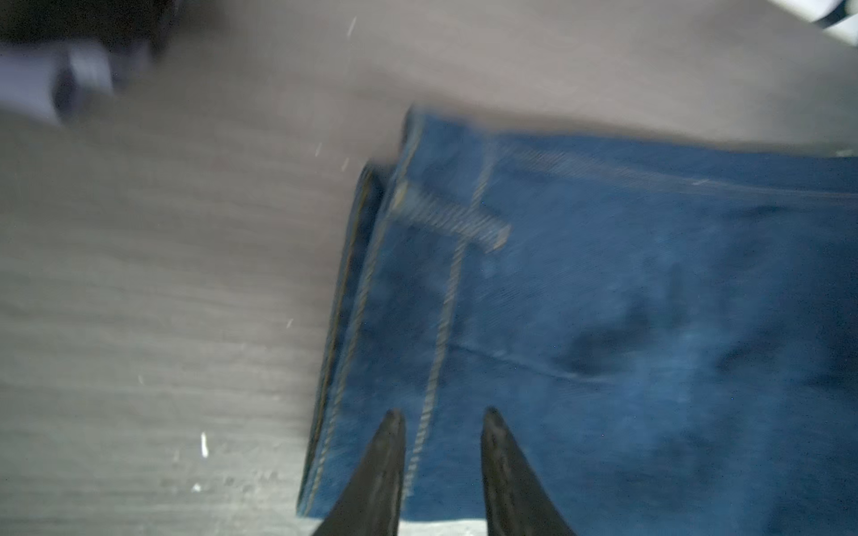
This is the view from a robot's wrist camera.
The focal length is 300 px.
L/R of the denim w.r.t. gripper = Right
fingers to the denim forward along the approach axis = 8.2 cm
